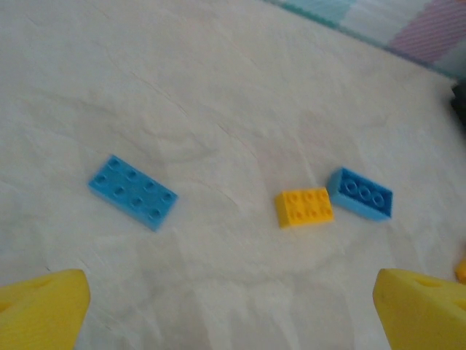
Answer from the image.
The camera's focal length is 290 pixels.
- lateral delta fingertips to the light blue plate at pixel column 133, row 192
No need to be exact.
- 0.07 m to the left.
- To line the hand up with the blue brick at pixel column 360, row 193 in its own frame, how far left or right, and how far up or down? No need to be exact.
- 0.13 m to the right, 0.07 m down.
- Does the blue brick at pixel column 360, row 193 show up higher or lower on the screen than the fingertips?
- Higher.
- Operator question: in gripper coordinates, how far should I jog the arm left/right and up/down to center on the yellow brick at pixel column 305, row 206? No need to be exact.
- 0.07 m to the right, 0.07 m down.
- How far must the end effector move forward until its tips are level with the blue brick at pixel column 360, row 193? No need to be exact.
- About 0.18 m.
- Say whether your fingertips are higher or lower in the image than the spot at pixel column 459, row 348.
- Higher.
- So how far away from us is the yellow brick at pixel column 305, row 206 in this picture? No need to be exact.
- About 0.26 m.
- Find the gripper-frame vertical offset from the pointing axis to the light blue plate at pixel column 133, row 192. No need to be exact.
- 0.04 m down.
